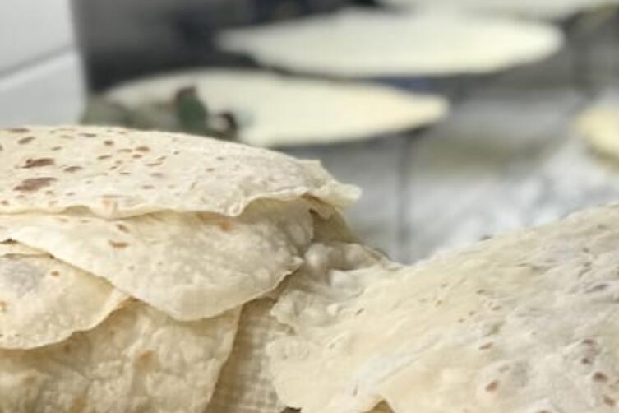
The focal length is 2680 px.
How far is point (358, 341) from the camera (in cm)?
126.0
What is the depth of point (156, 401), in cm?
126.6
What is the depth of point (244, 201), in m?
1.28
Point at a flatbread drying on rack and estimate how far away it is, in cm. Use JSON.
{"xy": [394, 44], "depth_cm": 218.0}
